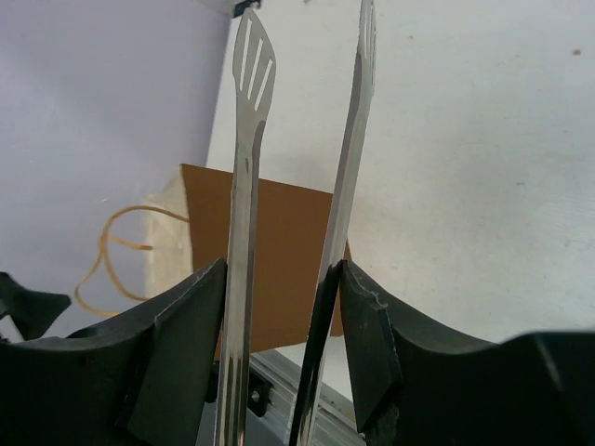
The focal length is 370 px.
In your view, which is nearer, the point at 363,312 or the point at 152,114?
the point at 363,312

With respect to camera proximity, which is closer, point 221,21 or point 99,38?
point 99,38

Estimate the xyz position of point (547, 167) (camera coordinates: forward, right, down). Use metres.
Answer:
(0.386, 0.268, -0.065)

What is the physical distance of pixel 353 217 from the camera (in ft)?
1.87

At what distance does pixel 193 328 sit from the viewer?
10.4 centimetres

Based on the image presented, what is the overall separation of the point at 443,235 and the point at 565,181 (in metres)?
0.14

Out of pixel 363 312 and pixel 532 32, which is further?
pixel 532 32

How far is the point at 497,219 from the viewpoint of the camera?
0.42 m

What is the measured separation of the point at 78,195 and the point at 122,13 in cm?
38.8

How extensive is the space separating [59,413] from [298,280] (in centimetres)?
40.8

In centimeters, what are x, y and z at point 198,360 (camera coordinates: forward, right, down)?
(10.9, -3.0, 3.9)

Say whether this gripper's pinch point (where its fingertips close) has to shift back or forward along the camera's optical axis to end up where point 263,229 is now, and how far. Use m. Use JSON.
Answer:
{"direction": "forward", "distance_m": 0.286}

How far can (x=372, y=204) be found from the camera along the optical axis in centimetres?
54.5

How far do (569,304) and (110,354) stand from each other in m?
0.43

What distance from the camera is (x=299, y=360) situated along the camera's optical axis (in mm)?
625

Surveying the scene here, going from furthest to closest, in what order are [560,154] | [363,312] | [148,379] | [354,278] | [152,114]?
1. [152,114]
2. [560,154]
3. [354,278]
4. [363,312]
5. [148,379]

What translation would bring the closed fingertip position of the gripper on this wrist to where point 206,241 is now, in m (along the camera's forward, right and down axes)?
(0.230, -0.088, -0.004)

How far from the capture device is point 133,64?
0.78 metres

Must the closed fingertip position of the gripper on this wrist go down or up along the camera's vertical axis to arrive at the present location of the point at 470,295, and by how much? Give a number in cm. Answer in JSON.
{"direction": "down", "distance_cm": 6.3}

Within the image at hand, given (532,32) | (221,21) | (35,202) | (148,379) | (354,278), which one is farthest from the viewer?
(221,21)

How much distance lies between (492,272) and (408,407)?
41.0 cm

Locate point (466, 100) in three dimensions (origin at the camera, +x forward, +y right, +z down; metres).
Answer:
(0.455, 0.212, -0.161)

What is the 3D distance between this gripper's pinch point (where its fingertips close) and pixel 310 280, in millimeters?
328

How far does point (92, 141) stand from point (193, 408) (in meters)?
0.79

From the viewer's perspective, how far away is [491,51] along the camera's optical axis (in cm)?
43.8

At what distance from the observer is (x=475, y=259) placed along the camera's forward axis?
1.414 ft

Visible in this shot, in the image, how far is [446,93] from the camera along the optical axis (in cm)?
47.5
